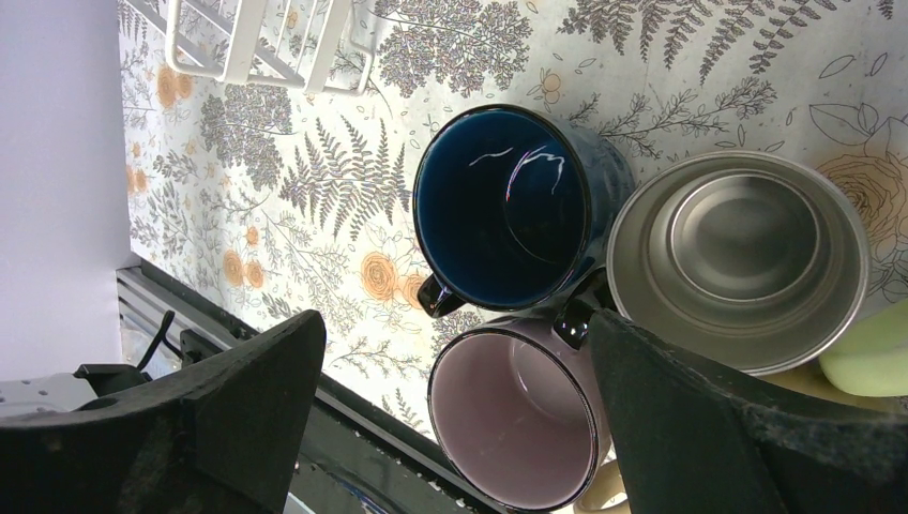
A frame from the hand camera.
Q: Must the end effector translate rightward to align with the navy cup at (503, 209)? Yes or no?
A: yes
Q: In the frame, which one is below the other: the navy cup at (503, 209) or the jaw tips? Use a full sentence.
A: The jaw tips appear below the navy cup at (503, 209) in the frame.
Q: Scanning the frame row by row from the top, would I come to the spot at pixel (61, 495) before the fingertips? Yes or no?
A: No.
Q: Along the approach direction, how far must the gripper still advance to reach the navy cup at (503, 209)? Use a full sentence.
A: The navy cup at (503, 209) lies ahead of the gripper tips, along the gripper axis, by 0.123 metres.
